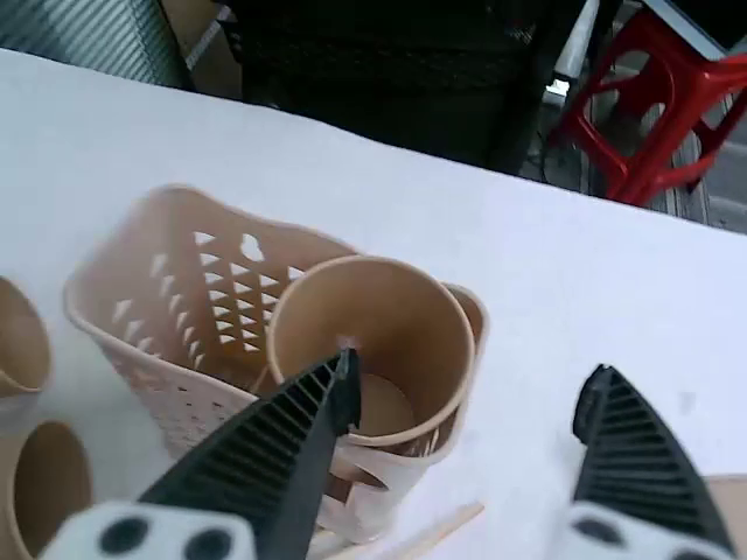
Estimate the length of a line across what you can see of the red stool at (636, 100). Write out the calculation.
Real size ~ 35.8 cm
Opposite edges: (593, 72), (716, 152)
Size in pixels = sqrt((716 - 593)**2 + (152 - 72)**2) = 147 px
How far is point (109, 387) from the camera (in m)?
0.334
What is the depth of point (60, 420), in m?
0.321
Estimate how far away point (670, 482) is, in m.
0.084
